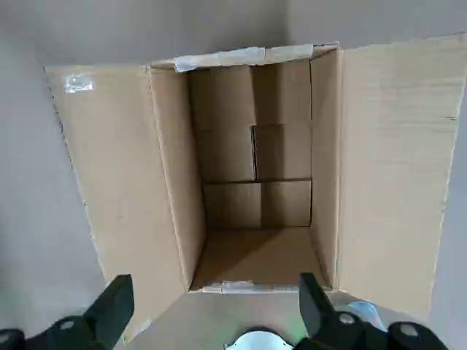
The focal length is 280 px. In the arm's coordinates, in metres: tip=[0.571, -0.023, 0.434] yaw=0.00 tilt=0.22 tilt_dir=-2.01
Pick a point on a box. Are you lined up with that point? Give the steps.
Box: pixel (384, 100)
Going straight down, the gripper lands at: (250, 137)
Offset right in the picture: about 0.153 m
Offset up in the picture: about 0.083 m
Picture right, in the arm's axes = (cos(yaw), sin(yaw)) = (cos(0.00), sin(0.00)) = (1.000, 0.000)
Picture up, in the arm's axes = (-sin(yaw), cos(yaw)) = (0.000, 1.000)
Move = offset right * picture right + offset up * picture up = 0.153 * (1.000, 0.000) + 0.083 * (0.000, 1.000) = (0.153, 0.083) m
Goal = tip + move = (0.571, -0.023) + (0.153, 0.083) = (0.724, 0.060) m
Distance to move = sqrt(0.153^2 + 0.083^2) = 0.174 m
Lined up (within 0.02 m)? 0.174 >= 0.02, so no
